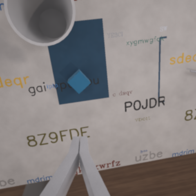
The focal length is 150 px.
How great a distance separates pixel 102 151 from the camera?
1.109 feet

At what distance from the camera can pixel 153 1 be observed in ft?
0.86

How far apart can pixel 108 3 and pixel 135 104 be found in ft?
0.62

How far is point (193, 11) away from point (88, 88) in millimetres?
230

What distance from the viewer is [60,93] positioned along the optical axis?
0.935 ft

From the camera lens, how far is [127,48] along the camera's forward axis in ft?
0.92

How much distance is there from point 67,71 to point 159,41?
0.18 metres

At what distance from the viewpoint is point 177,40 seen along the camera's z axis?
0.29 metres

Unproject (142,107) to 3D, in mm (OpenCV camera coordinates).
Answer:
(91, 21, 320)

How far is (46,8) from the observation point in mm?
235

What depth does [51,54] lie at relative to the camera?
0.860 feet

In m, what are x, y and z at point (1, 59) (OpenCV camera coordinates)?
(-0.162, -0.065, 0.253)

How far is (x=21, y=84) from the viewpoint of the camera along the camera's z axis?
270 millimetres

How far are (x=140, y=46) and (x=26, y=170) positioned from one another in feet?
1.12

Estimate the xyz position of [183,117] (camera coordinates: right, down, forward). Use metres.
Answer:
(0.186, 0.043, 0.342)

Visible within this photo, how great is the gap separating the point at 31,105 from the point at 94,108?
118 mm

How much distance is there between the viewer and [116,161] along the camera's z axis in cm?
35.1
